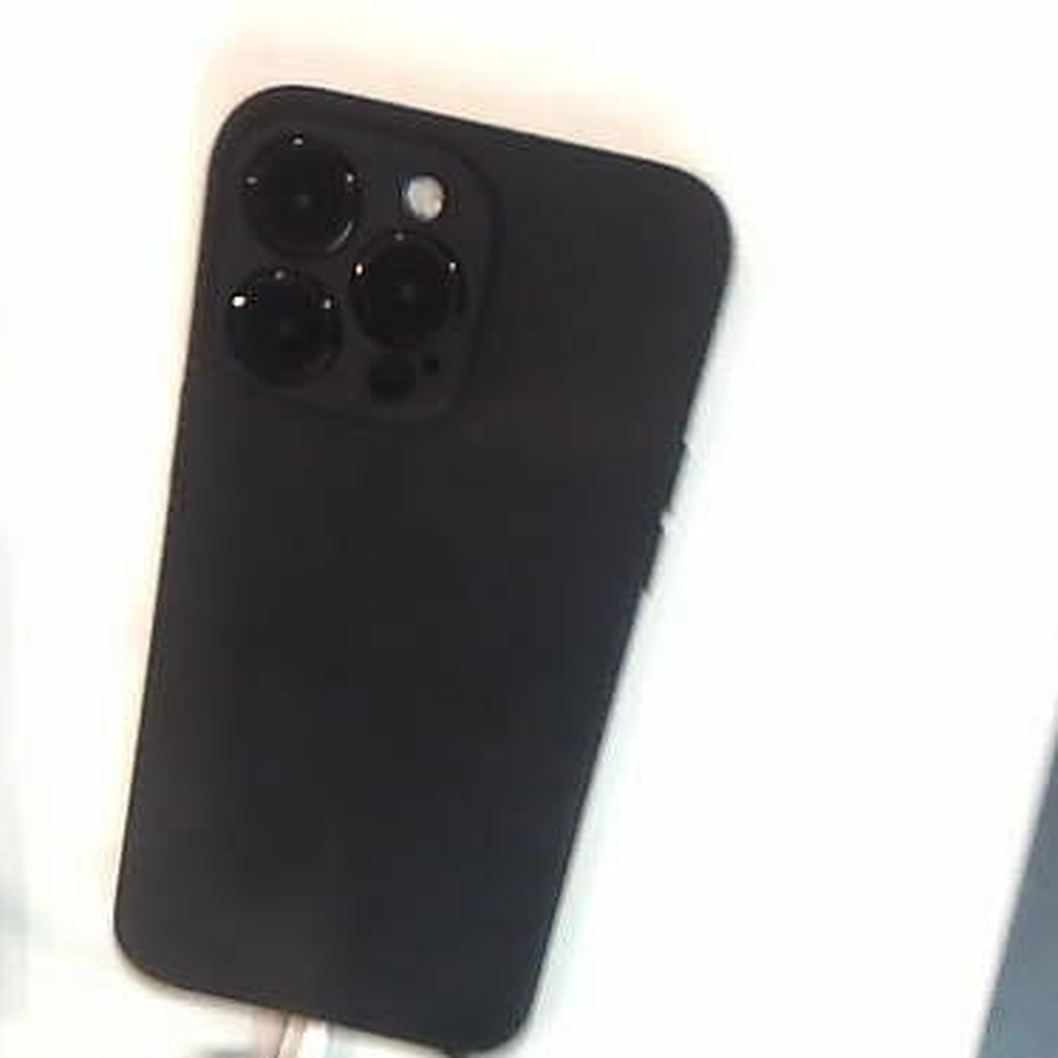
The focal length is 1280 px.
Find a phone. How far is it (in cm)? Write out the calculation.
Position in the image: (451, 318)
Edges: (167, 516), (629, 625)
Span in pixels = sqrt((629 - 167)^2 + (625 - 516)^2) = 475 px
Actual span: about 7.7 cm
Depth = focal length * actual span / span in pixels = 1280 * 7.7 / 475 = 20.7 cm
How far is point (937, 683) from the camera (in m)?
0.21
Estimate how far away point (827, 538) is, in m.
0.21
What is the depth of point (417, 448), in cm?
19.9
